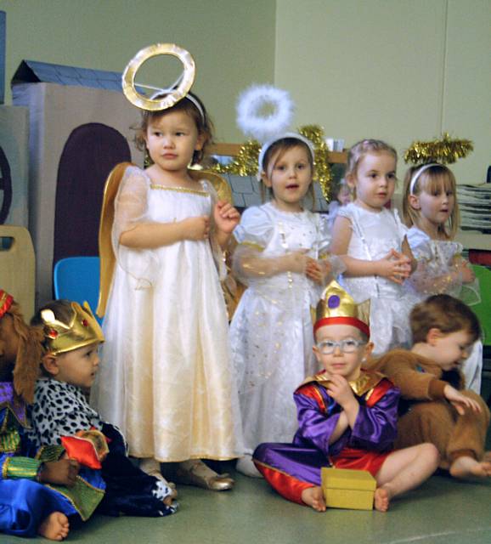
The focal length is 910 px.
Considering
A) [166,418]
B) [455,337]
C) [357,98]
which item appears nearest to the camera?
[166,418]

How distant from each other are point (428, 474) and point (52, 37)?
3259 mm

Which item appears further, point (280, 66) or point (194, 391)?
point (280, 66)

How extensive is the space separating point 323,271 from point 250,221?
30cm

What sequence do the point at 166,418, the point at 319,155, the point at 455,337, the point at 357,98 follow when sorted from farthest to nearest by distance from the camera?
the point at 357,98 → the point at 319,155 → the point at 455,337 → the point at 166,418

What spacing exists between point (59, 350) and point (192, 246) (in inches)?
19.8

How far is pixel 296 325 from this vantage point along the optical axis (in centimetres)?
301

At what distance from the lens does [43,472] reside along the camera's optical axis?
7.39 ft

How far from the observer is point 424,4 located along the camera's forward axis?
6090 millimetres

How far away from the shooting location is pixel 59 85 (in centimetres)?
326

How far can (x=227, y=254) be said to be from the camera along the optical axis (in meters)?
3.03

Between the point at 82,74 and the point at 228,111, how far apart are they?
2575 millimetres

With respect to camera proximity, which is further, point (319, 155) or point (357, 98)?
point (357, 98)

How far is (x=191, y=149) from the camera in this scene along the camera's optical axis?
2.77 meters

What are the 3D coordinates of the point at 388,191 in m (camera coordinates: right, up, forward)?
(0.53, 0.30, 3.39)

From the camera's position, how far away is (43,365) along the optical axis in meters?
2.54

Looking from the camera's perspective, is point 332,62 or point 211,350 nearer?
point 211,350

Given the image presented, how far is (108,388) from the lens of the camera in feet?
8.72

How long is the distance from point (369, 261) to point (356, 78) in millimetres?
3369

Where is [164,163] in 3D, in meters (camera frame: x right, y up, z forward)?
(-0.24, 0.33, 2.74)

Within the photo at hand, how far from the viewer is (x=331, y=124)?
21.1ft

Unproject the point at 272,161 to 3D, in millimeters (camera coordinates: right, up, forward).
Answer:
(92, 376, 3111)

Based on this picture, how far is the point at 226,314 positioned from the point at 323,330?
0.98ft
